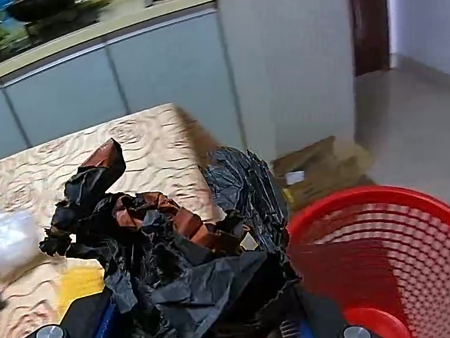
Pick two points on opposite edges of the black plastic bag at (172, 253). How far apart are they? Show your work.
True size ≈ 5.8 cm
Edge pixels: (113, 294), (273, 185)
Apparent size = √((273 − 113)² + (294 − 185)²) = 194 px
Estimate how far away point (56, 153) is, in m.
0.560
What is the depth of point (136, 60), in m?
1.095
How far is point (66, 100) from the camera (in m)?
1.085
